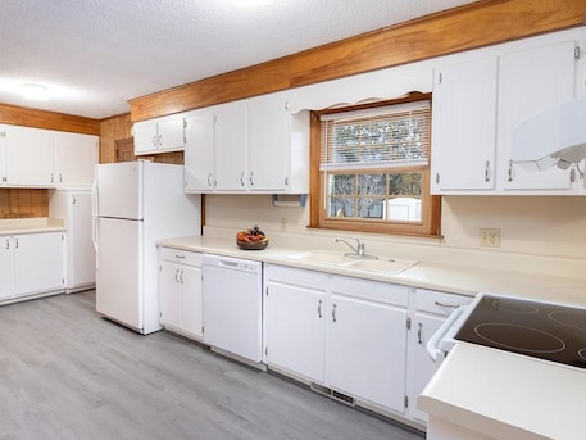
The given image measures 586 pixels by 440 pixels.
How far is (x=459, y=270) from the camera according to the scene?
2306 millimetres

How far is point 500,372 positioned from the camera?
1063 millimetres

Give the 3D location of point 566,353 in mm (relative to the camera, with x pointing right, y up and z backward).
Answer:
(846, -411, -1202)

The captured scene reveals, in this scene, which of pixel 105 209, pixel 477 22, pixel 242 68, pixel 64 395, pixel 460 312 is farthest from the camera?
pixel 105 209

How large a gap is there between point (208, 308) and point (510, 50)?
2.72m

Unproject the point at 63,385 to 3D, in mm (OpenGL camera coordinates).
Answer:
(-1618, -1159, -2569)

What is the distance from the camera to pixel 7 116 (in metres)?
4.23

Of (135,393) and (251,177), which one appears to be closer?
(135,393)

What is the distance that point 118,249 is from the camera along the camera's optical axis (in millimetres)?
3578

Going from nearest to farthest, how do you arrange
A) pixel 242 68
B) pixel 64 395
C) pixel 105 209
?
pixel 64 395, pixel 242 68, pixel 105 209

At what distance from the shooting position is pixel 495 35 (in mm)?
2017

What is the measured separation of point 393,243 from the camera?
2.68 metres

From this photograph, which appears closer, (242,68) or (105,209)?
(242,68)

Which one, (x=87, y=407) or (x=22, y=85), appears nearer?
(x=87, y=407)

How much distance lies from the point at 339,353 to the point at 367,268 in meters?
0.57

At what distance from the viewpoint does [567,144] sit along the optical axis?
38.8 inches

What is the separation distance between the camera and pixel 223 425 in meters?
2.20

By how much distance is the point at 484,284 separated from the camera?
196cm

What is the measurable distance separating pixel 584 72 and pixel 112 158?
5135 millimetres

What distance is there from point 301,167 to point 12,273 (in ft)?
12.2

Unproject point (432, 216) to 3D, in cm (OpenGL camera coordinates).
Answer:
(95, 3, -255)

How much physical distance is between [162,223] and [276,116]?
1.57m

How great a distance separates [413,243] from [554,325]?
1.18 m
